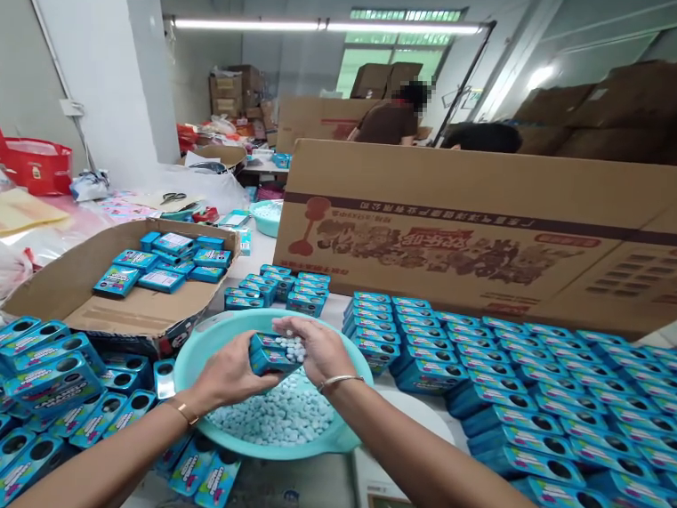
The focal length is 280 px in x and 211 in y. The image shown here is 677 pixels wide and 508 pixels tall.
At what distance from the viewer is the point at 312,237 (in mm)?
724

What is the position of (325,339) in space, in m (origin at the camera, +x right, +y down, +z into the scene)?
(-0.017, 0.146, 0.365)

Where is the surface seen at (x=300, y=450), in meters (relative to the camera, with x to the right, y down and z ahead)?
(-0.045, 0.326, 0.332)

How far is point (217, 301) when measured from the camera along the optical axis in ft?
2.175

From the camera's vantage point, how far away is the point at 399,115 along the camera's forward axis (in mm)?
2250

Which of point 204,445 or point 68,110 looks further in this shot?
point 68,110

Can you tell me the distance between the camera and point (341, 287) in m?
0.853

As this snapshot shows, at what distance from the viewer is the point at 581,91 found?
11.062ft

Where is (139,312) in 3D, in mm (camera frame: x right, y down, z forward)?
(-483, 194, 579)

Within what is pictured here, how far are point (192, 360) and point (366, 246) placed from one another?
0.520 metres

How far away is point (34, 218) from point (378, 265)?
3.541 ft

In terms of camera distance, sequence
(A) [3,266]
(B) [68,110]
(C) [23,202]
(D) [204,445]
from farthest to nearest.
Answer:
(B) [68,110]
(C) [23,202]
(A) [3,266]
(D) [204,445]

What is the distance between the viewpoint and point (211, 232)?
83.1 centimetres

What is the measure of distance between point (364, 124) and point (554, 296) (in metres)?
1.973

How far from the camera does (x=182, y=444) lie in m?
0.297

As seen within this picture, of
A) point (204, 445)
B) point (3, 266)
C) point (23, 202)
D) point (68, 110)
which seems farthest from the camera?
point (68, 110)

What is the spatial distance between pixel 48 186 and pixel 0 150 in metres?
0.181

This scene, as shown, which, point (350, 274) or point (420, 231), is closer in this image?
point (420, 231)

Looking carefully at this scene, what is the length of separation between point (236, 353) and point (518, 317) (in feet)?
2.718

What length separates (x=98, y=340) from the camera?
348mm

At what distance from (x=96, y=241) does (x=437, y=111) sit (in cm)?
767.6

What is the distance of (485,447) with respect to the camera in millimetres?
497

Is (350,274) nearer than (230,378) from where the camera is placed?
No
